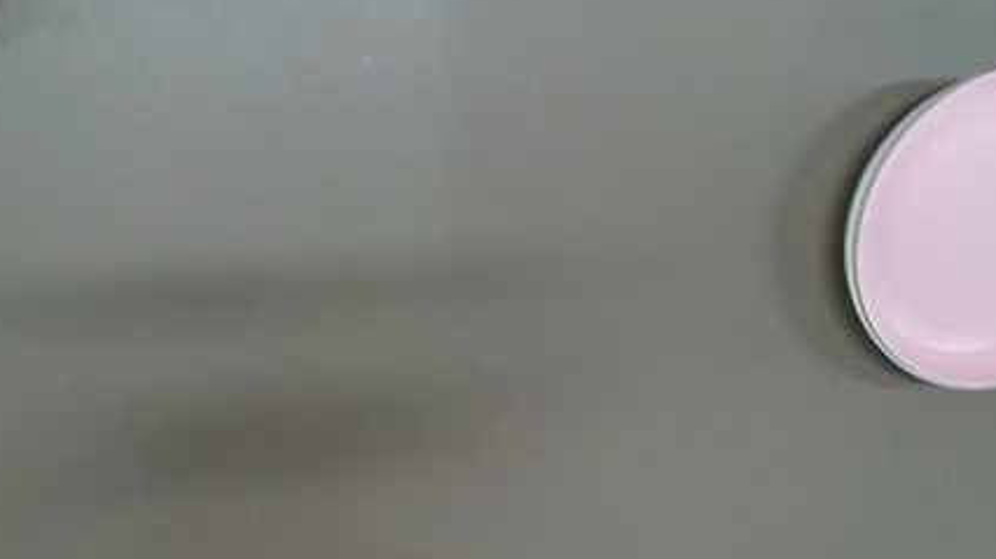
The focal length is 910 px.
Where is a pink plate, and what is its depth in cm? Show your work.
Pixel: (978, 209)
Edge pixels: (976, 78), (976, 387)
Size in the image = 387 − 78 = 309 px
True size ≈ 19.5 cm
Distance = focal length × true size / size in the image = 910 × 19.5 / 309 = 57.4 cm
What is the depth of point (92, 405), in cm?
53.3
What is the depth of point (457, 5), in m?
0.507
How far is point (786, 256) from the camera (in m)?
0.559
